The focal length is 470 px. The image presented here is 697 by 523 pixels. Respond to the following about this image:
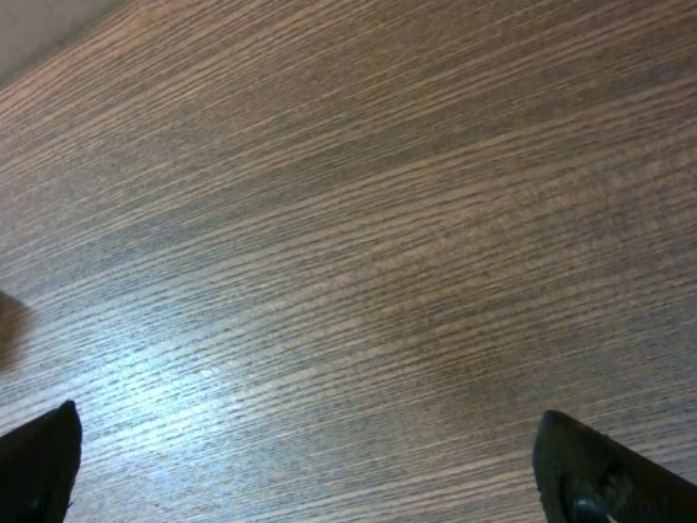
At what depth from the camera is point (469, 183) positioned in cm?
15.9

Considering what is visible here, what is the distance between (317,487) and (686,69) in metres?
0.177

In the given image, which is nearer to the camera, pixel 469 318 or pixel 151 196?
pixel 469 318

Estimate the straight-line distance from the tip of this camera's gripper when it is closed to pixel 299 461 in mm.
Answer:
79

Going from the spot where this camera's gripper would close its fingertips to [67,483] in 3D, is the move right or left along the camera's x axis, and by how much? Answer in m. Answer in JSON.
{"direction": "left", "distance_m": 0.046}

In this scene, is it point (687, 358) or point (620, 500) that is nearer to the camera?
point (620, 500)

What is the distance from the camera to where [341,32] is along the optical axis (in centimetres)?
17.0

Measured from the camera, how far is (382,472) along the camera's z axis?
0.522 ft

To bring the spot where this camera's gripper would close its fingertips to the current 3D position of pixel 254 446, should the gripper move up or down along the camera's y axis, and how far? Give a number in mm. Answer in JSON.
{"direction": "down", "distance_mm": 32}

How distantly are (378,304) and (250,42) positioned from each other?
0.110 m

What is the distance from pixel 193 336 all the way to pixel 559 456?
129 mm

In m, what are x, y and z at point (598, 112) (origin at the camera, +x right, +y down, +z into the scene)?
(0.078, -0.047, 0.154)

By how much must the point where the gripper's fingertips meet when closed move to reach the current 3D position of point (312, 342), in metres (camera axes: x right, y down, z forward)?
(-0.004, -0.006, 0.071)

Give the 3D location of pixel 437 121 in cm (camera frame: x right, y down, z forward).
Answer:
(3.0, -4.7, 16.2)

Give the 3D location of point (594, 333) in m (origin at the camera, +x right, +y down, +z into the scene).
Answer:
(0.075, 0.022, 0.150)

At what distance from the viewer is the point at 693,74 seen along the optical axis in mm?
150

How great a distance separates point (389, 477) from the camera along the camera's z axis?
0.520 feet

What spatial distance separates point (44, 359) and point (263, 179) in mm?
120

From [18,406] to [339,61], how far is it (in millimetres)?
192

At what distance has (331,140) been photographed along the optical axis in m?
0.168

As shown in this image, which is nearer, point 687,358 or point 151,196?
point 687,358

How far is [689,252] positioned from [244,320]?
0.468 feet

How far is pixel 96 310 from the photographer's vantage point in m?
0.182

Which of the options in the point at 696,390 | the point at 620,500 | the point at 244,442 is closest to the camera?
the point at 620,500

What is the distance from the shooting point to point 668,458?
0.476 feet

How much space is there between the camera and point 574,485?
85mm

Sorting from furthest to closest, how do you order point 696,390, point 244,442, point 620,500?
1. point 244,442
2. point 696,390
3. point 620,500
